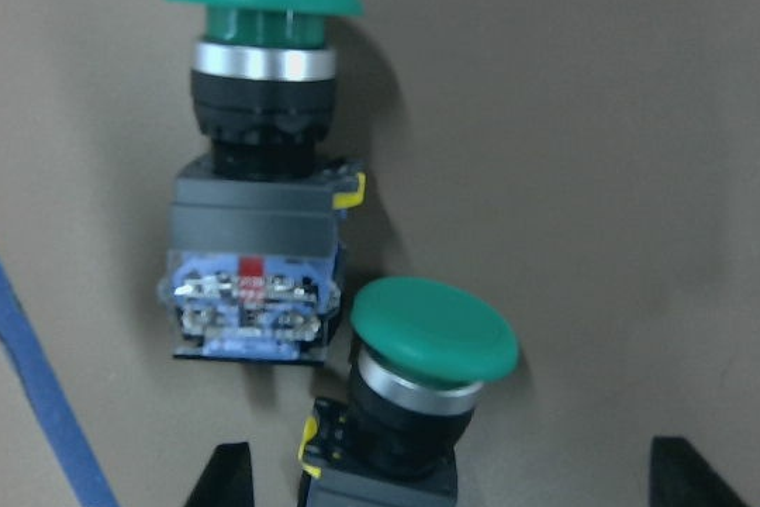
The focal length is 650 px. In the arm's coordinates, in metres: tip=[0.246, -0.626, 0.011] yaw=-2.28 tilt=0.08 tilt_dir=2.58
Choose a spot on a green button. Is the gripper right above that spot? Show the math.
Green button: at (429, 327)
Where the gripper would land: (445, 455)
Offset right in the picture: about -0.003 m
Offset up in the picture: about 0.038 m
Picture right, in the arm's axes = (cos(yaw), sin(yaw)) = (cos(-2.28), sin(-2.28)) = (-0.651, -0.759)
Picture up, in the arm's axes = (-sin(yaw), cos(yaw)) = (0.759, -0.651)
Move = offset right * picture right + offset up * picture up = -0.003 * (-0.651, -0.759) + 0.038 * (0.759, -0.651) = (0.031, -0.022) m
Target = tip + move = (0.246, -0.626) + (0.031, -0.022) = (0.277, -0.648) m
Length of the move = sqrt(0.031^2 + (-0.022)^2) = 0.038 m
Lined up (within 0.02 m)? 0.038 >= 0.02, so no
